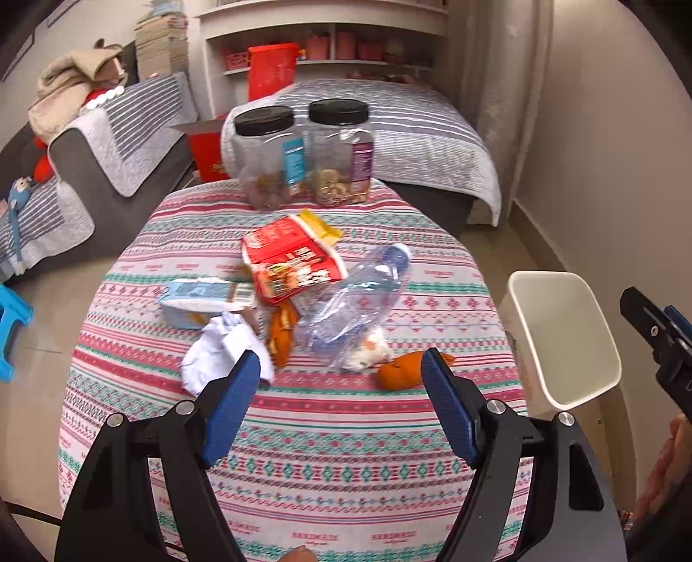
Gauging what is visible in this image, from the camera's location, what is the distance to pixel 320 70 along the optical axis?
97.8 centimetres

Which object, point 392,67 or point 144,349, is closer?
point 144,349

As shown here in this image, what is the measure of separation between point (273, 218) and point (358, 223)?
13.4cm

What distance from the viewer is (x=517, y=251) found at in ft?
2.511

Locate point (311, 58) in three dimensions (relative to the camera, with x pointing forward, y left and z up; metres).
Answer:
(0.863, 0.131, 1.018)

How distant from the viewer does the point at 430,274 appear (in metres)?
0.344

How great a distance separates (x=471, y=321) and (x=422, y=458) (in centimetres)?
17.3

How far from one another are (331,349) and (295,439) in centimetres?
9.7

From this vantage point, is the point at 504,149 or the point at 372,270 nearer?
the point at 372,270

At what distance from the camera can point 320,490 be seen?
0.189 m

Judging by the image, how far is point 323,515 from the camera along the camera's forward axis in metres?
0.173

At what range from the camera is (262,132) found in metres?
0.312

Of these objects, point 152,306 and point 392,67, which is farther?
point 392,67

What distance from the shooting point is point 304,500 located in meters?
0.182

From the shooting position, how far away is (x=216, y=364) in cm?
23.0

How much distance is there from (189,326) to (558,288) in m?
0.587

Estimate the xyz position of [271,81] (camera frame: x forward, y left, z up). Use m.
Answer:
(0.620, 0.214, 0.631)

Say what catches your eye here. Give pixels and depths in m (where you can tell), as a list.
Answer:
- light blue carton [201, 298]: 0.250 m
- crushed clear plastic bottle [359, 303]
- orange wrapper [400, 370]: 0.244 m
- counter [329, 437]: 0.222 m
- crumpled white tissue [221, 350]
- red snack packet [290, 264]: 0.276 m
